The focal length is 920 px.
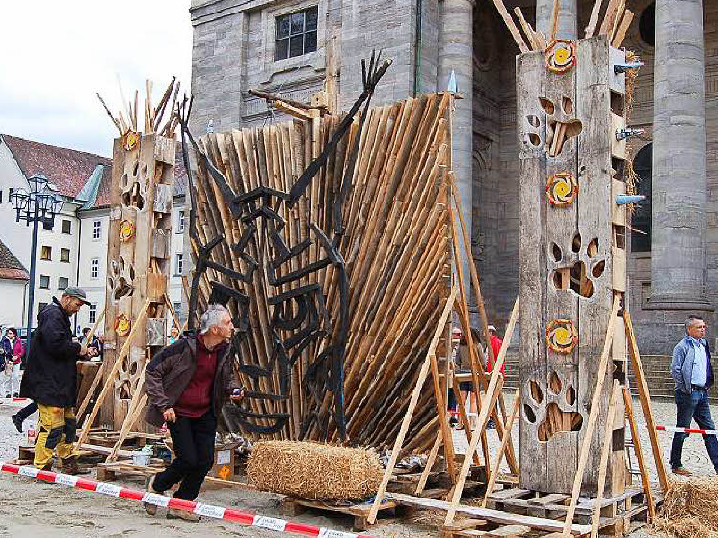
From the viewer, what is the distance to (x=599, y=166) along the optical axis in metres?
6.76

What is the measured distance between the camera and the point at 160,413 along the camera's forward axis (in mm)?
6810

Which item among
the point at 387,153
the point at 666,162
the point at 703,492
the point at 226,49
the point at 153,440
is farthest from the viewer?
the point at 226,49

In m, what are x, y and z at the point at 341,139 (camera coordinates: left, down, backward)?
(0.16, -1.18, -8.51)

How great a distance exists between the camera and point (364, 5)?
23.3m

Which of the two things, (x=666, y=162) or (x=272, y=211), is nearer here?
(x=272, y=211)

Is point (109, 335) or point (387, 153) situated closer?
point (387, 153)

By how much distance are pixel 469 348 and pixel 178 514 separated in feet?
8.98

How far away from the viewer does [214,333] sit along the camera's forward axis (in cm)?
704

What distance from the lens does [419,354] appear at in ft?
25.3

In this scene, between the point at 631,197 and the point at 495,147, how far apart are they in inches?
807

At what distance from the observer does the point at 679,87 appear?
18.8 meters

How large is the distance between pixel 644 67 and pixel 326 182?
17.7 meters

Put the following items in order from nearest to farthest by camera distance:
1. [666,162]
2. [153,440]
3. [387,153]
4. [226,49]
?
[387,153] < [153,440] < [666,162] < [226,49]

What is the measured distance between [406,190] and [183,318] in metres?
23.3

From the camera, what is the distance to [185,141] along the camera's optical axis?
1024 cm

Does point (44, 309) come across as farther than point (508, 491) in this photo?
Yes

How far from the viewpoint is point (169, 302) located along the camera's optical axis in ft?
34.4

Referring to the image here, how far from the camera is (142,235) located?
34.3ft

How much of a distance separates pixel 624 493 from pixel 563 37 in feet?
51.9

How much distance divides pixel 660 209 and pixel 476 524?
45.5 ft

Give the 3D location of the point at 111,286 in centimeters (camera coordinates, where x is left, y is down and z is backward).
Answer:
(283, 21, -1074)

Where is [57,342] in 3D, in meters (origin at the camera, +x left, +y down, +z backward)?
(2.74, 0.67, -8.56)
